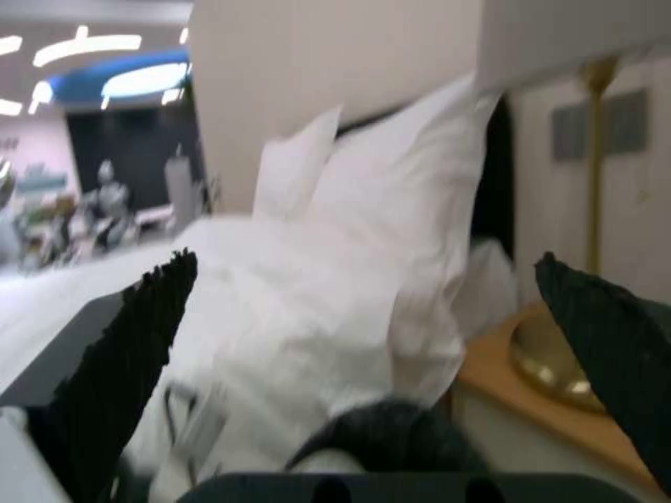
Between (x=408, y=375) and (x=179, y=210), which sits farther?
(x=179, y=210)

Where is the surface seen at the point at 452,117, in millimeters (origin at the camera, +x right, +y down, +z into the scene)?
(293, -252, 839)

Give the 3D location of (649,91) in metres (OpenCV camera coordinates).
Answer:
(0.593, -0.228, 0.634)

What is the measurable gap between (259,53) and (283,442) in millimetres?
1896

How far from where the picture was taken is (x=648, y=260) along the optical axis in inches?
26.51

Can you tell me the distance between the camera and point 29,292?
3.356ft

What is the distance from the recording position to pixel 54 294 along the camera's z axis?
3.136 ft

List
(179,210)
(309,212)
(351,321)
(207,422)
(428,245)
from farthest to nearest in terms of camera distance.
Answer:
(179,210) > (309,212) > (428,245) > (351,321) > (207,422)

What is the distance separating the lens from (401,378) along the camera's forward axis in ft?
1.744

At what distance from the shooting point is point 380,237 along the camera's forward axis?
2.736 feet

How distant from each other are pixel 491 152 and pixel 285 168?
2.770ft

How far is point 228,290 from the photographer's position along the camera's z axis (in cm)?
75.5

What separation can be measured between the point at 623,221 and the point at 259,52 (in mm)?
1870

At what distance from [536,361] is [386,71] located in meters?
0.902

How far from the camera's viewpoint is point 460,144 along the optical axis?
0.824 metres

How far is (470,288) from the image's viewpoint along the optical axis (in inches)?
30.97

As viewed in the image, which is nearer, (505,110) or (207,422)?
(207,422)

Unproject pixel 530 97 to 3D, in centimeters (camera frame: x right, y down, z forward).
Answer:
(47.4, -28.3, 81.5)

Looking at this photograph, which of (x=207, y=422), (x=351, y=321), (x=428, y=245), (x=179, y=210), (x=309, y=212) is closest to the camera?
(x=207, y=422)

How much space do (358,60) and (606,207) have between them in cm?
90.6

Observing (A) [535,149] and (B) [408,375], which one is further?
(A) [535,149]

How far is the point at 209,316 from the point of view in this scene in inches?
25.21
